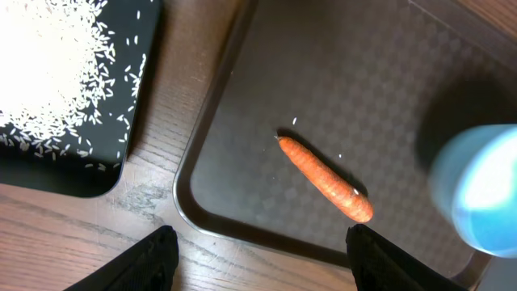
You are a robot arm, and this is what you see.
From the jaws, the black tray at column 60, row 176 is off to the left as seen in the photo.
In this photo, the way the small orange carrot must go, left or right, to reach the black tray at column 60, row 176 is left.
